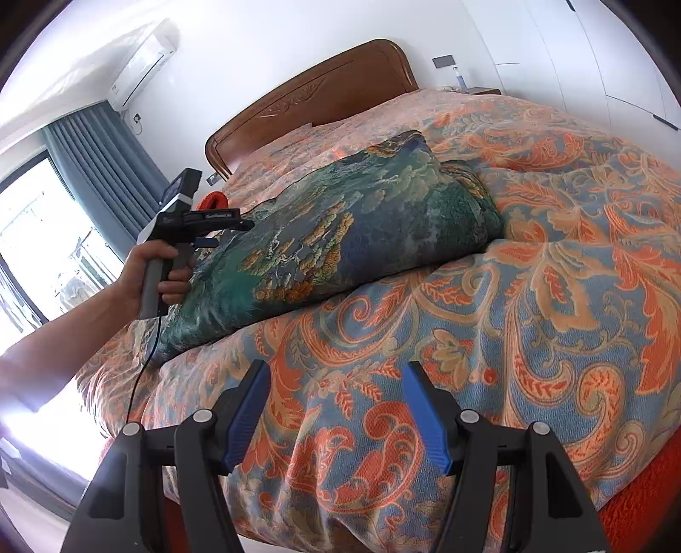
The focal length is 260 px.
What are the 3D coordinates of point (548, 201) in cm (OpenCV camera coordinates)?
(21.4, -9.1, 18.5)

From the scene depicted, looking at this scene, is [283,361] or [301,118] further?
[301,118]

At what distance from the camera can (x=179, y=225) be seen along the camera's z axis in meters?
0.297

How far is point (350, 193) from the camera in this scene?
0.807 feet

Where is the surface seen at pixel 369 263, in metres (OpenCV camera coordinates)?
(0.028, -0.024, 0.210)

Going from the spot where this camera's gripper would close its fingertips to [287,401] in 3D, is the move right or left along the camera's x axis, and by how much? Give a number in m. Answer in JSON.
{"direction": "left", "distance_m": 0.039}

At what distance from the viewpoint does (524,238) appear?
0.588 feet

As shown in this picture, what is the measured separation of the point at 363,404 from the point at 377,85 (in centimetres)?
195.6

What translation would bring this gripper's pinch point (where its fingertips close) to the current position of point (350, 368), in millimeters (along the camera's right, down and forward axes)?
(10, 17, 52)

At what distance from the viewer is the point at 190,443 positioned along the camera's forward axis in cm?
5.9

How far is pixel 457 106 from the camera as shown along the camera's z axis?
48.9 centimetres

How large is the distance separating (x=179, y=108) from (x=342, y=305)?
8.464 ft

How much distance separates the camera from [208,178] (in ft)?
6.949

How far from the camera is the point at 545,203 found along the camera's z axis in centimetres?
18.6

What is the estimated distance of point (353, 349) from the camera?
0.195 m

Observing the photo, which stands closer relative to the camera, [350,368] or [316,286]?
[350,368]

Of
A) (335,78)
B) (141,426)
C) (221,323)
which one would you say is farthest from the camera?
(335,78)

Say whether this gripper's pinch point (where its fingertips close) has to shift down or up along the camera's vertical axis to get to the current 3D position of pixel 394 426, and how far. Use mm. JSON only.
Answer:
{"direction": "down", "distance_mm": 38}

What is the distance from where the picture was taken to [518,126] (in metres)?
0.281

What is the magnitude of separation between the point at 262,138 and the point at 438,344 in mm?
2100

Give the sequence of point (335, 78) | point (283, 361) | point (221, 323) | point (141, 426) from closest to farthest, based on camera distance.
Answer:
point (141, 426)
point (283, 361)
point (221, 323)
point (335, 78)

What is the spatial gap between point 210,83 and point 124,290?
225.0 cm

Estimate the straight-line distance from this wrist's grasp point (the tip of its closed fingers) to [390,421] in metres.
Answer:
0.048

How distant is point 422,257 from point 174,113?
104.23 inches

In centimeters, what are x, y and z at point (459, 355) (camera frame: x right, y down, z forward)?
(7.4, 3.7, 14.0)

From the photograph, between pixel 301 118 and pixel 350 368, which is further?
pixel 301 118

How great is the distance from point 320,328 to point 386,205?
0.119 meters
